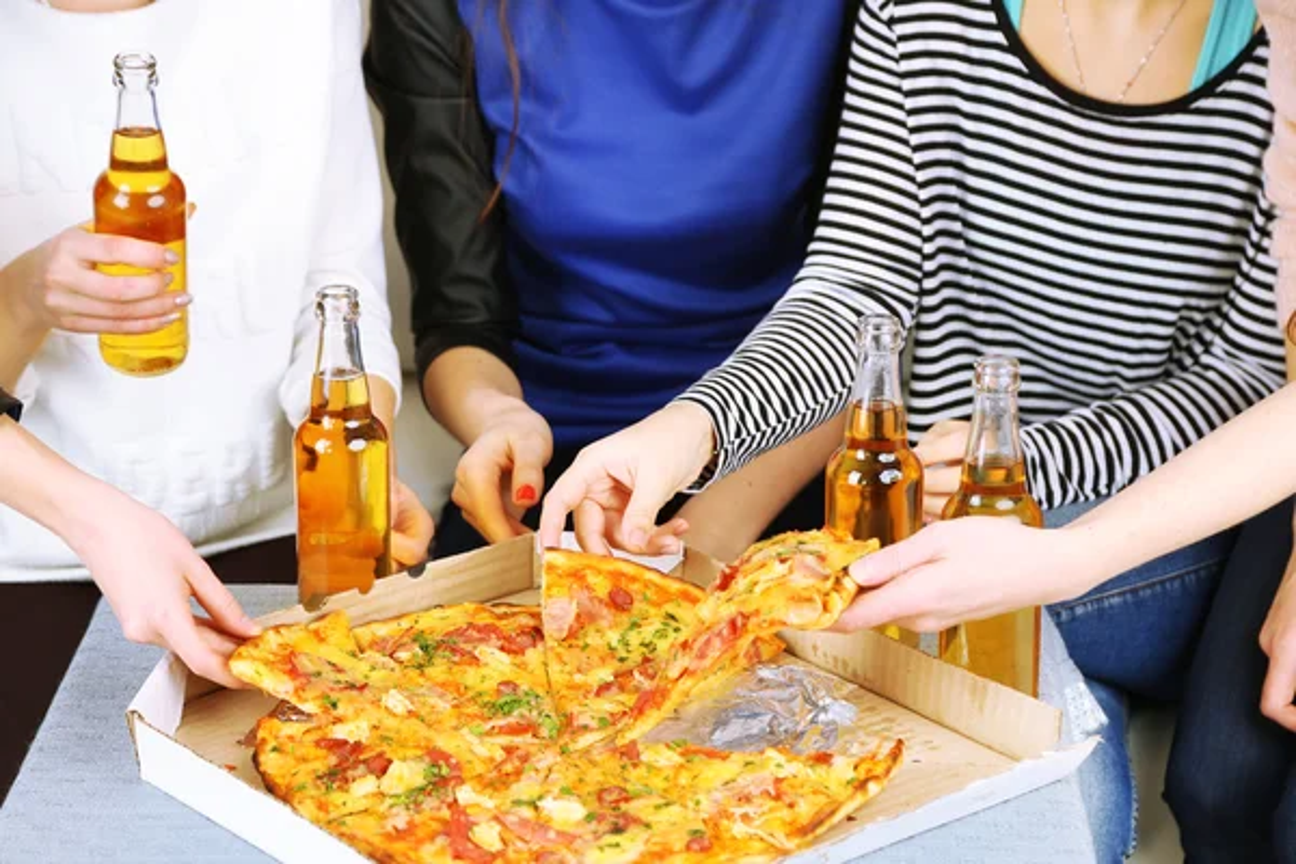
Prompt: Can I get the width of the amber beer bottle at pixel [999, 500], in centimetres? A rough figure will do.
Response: Somewhere near 6 centimetres.

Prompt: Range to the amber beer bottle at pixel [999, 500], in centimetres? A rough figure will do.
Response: That's 178 centimetres.

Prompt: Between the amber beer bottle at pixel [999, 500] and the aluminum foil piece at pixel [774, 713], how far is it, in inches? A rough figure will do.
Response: Somewhere around 8 inches.

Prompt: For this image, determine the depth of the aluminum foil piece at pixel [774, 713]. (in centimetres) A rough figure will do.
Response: Roughly 171 centimetres from the viewpoint.

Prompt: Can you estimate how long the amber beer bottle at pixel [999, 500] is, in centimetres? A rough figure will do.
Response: About 21 centimetres, I think.

